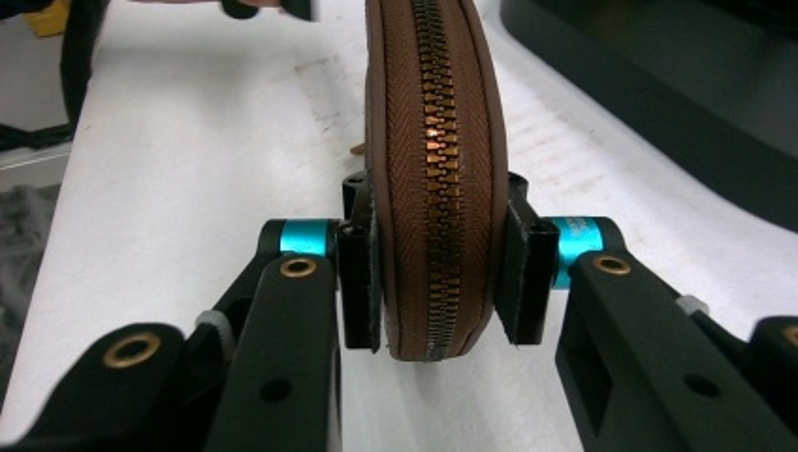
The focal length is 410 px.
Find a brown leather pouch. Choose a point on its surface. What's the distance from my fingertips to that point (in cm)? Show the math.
Where the fingertips would meet: at (430, 249), depth ≈ 11.2 cm
Brown leather pouch: at (435, 157), depth ≈ 8.6 cm
Ahead = object depth − fingertip depth = 8.6 − 11.2 = -2.6 cm
Right of the fingertips ≈ -0.1 cm
Down from the fingertips ≈ -2.1 cm
Distance = √(ahead² + right² + down²) = √((-2.6)² + (-0.1)² + (-2.1)²) = 3.3 cm
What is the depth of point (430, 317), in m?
0.096
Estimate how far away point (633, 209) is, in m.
0.173
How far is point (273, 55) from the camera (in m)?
0.285
